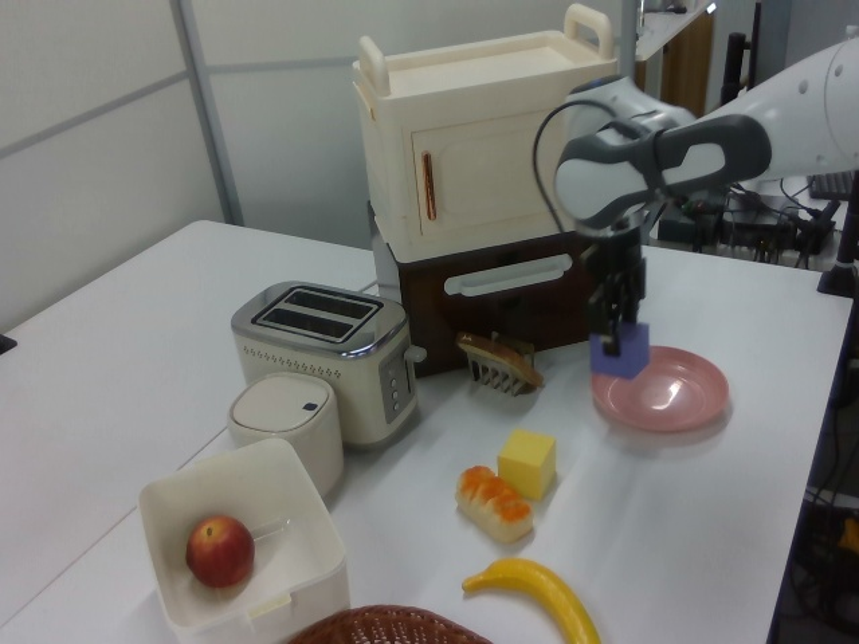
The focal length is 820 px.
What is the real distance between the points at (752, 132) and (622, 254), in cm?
32.4
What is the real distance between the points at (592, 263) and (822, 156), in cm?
37.1
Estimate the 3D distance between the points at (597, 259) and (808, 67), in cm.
38.0
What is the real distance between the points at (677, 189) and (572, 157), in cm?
12.6
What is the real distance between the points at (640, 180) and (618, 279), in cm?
26.6
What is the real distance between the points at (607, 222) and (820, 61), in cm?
25.9
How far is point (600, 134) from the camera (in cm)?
87.0
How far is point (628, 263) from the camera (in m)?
1.030
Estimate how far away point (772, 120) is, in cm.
70.6
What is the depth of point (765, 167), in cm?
72.3
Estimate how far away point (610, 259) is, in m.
1.026
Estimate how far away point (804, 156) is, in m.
0.708
